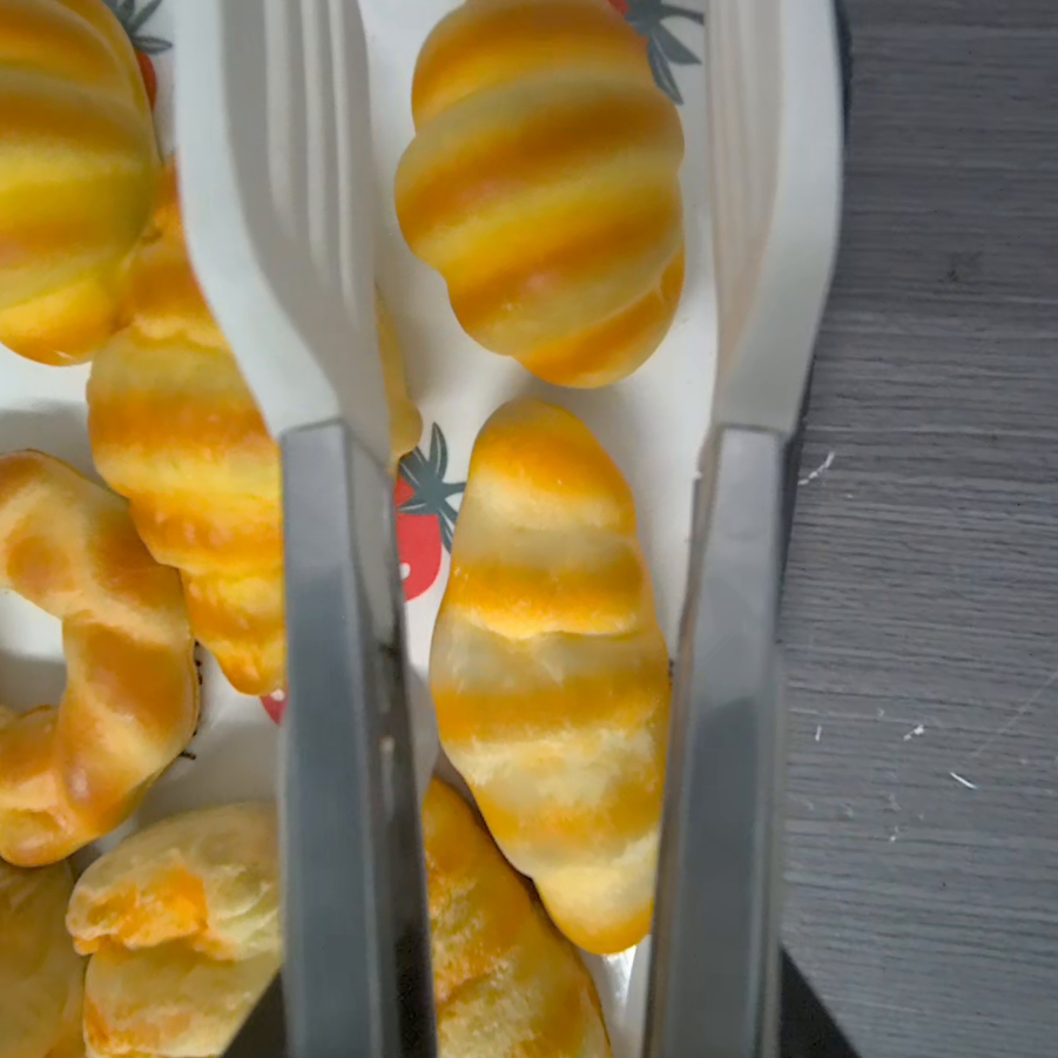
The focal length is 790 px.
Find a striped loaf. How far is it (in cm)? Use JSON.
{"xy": [545, 173], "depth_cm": 16.3}
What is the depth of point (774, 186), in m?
0.067
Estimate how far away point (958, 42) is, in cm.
20.0
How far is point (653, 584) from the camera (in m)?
0.214
